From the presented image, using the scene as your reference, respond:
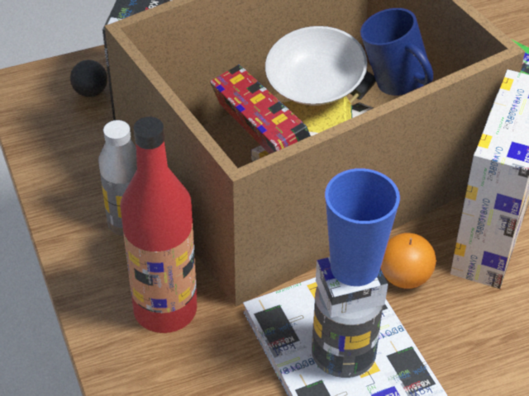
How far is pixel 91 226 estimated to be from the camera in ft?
4.918

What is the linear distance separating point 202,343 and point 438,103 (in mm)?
390

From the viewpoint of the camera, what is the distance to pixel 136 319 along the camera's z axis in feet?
4.591

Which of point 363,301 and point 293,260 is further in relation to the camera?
point 293,260

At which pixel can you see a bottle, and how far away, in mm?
(116, 170), 1402 mm

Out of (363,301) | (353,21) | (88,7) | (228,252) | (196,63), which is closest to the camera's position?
(363,301)

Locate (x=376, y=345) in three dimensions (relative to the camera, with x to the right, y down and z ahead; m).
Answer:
(0.124, 0.163, 1.310)

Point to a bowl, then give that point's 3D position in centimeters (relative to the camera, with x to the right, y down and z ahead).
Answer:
(316, 65), at (6.5, -16.6, 148.8)

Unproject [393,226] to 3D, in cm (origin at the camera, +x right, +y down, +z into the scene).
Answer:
(16.3, 3.6, 149.4)

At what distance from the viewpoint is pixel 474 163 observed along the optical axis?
51.34 inches

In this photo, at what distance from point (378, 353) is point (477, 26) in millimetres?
414

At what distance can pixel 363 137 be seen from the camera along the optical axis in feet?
4.362

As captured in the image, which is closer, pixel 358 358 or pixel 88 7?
pixel 358 358

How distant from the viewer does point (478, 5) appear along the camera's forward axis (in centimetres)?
180.1

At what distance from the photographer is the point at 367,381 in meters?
1.325

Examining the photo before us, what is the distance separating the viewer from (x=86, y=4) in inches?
112.99

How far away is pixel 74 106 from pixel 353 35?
0.402 m

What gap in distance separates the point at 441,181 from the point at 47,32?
1.548m

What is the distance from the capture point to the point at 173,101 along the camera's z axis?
1.335 meters
